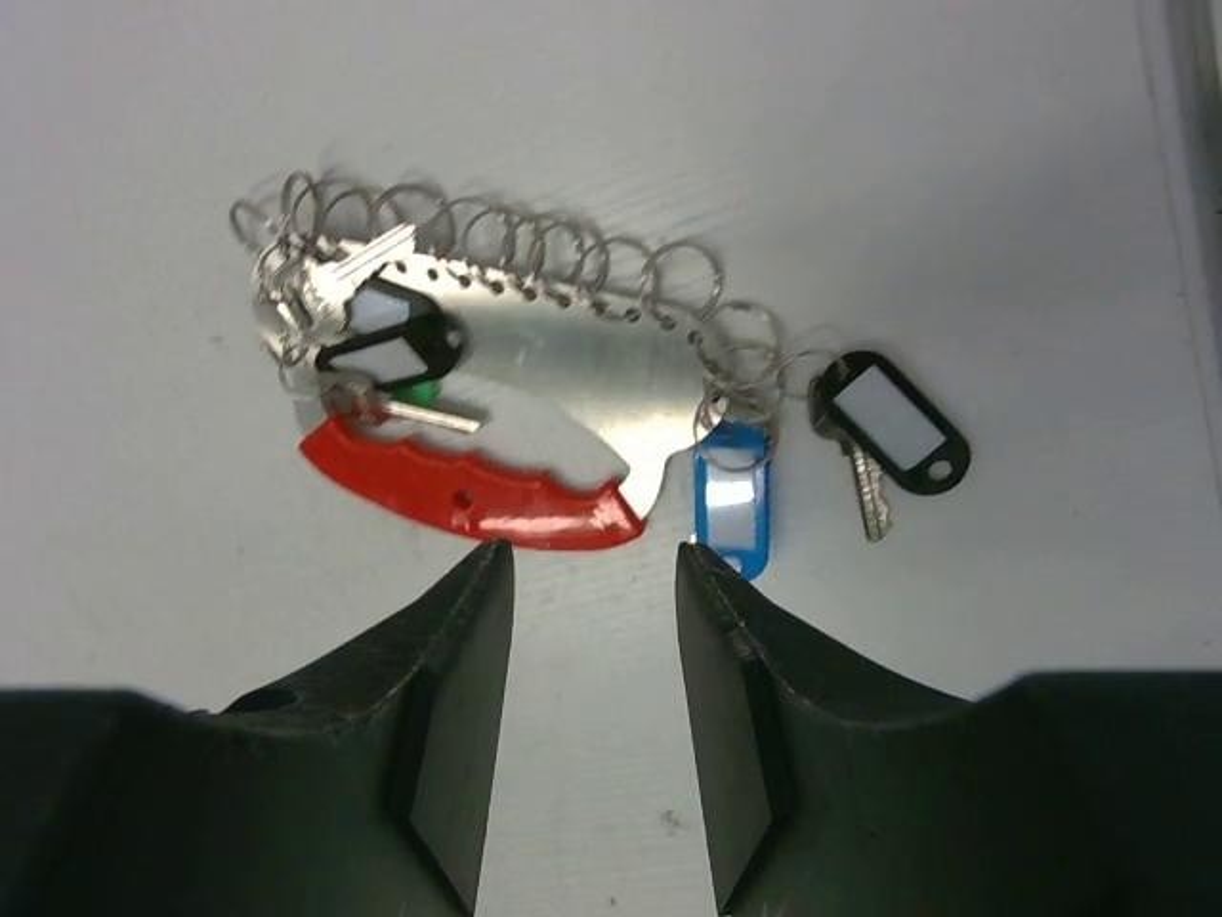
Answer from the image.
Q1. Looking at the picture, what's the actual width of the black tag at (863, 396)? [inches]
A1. 0.9 in

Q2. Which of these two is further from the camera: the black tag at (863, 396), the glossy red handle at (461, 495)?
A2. the glossy red handle

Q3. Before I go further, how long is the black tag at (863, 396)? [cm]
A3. 4.8 cm

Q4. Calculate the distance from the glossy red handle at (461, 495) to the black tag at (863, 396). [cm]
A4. 12.9 cm

